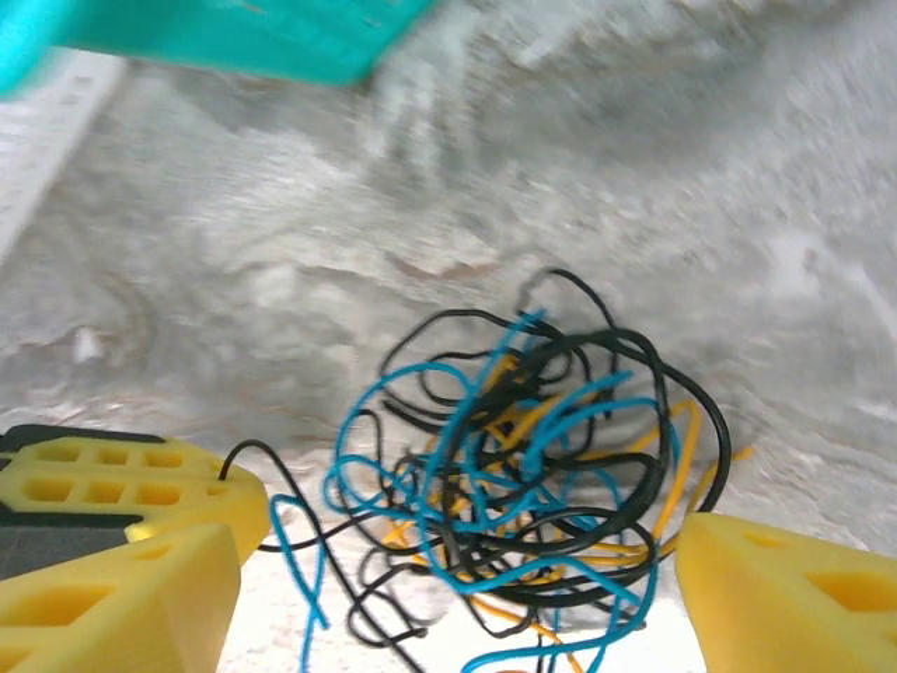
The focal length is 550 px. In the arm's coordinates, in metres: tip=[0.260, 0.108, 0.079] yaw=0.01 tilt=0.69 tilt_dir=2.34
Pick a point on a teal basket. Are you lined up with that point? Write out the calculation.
Teal basket: pixel (313, 41)
Going straight down, the gripper lands at: (568, 475)
Offset right in the picture: about -0.060 m
Offset up in the picture: about 0.122 m
Picture right, in the arm's axes = (cos(yaw), sin(yaw)) = (cos(0.01), sin(0.01)) = (1.000, 0.010)
Picture up, in the arm's axes = (-sin(yaw), cos(yaw)) = (-0.010, 1.000)
Move = offset right * picture right + offset up * picture up = -0.060 * (1.000, 0.010) + 0.122 * (-0.010, 1.000) = (-0.061, 0.121) m
New position = tip + move = (0.260, 0.108) + (-0.061, 0.121) = (0.199, 0.229) m
Distance to move = sqrt((-0.061)^2 + 0.121^2) = 0.136 m
Lined up (within 0.02 m)? 0.136 >= 0.02, so no
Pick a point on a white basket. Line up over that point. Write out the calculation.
White basket: pixel (45, 122)
Going straight down, the gripper lands at: (568, 475)
Offset right in the picture: about -0.229 m
Offset up in the picture: about 0.140 m
Picture right, in the arm's axes = (cos(yaw), sin(yaw)) = (cos(0.01), sin(0.01)) = (1.000, 0.010)
Picture up, in the arm's axes = (-sin(yaw), cos(yaw)) = (-0.010, 1.000)
Move = offset right * picture right + offset up * picture up = -0.229 * (1.000, 0.010) + 0.140 * (-0.010, 1.000) = (-0.230, 0.138) m
New position = tip + move = (0.260, 0.108) + (-0.230, 0.138) = (0.030, 0.246) m
Distance to move = sqrt((-0.230)^2 + 0.138^2) = 0.268 m
Already lined up (within 0.02 m)? 0.268 >= 0.02, so no
